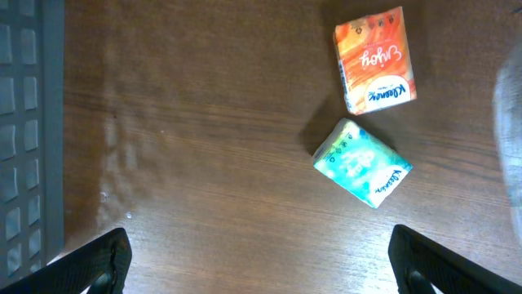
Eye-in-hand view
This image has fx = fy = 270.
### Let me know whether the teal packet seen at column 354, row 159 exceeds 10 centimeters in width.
no

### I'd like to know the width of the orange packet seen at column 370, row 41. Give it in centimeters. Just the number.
5

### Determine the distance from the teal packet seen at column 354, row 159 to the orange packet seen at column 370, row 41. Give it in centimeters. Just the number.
10

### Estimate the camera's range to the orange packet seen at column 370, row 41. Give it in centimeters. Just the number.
21

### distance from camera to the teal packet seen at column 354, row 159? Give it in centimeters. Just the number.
24

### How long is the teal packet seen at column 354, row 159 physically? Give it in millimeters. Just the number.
76

